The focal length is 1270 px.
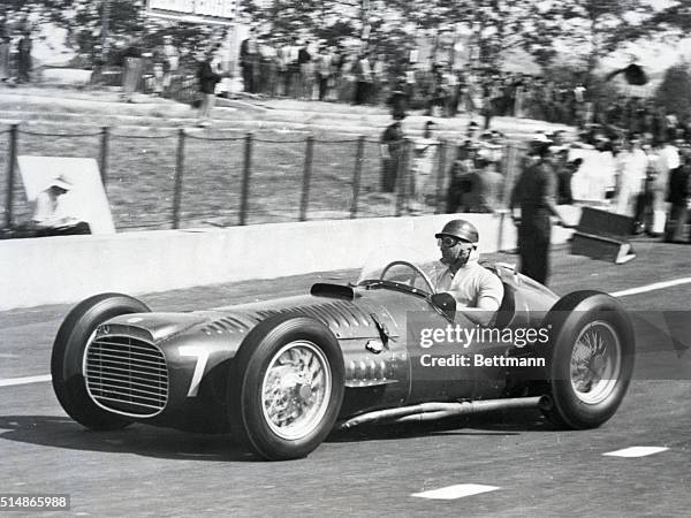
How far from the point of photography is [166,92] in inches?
572

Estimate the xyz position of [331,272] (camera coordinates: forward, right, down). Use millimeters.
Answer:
(12375, -140, 129)

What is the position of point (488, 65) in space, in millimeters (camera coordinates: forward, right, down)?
(14581, 1647, -2229)

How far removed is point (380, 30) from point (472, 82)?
256 cm

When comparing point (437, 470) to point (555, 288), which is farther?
point (555, 288)

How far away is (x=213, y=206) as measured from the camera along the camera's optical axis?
12.6 m

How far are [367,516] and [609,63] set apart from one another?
33.8 ft

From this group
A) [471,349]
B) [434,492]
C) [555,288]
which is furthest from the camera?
[555,288]

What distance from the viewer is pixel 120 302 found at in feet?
20.9

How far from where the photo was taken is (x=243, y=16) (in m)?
13.0

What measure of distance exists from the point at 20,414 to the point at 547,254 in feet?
18.9

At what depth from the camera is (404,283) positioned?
262 inches

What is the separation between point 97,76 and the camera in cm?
1425

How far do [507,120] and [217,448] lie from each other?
35.9ft

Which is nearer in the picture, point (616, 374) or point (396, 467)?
point (396, 467)

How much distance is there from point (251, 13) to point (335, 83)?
1487 millimetres

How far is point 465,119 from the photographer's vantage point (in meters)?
15.5

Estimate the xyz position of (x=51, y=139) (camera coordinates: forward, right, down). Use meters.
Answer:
(12.46, -2.89, -1.17)

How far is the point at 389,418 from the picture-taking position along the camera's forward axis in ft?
20.3

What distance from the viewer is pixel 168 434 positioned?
20.8 ft

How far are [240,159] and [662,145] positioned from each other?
5.73 meters

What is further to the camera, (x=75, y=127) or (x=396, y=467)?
(x=75, y=127)

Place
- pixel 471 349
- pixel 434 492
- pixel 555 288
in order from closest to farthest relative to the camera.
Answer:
pixel 434 492
pixel 471 349
pixel 555 288
